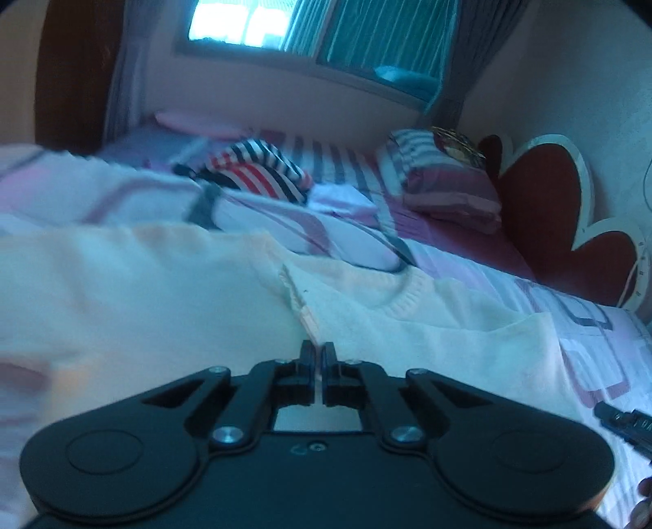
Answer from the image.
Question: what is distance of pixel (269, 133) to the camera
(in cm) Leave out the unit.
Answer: 151.8

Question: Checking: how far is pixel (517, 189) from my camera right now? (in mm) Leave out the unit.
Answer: 1250

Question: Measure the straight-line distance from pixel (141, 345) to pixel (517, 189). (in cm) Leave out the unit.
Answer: 162.9

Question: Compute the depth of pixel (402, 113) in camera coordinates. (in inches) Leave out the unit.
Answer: 61.2

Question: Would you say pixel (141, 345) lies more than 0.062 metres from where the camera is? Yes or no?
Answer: yes

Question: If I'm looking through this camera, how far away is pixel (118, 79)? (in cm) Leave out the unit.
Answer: 115.0

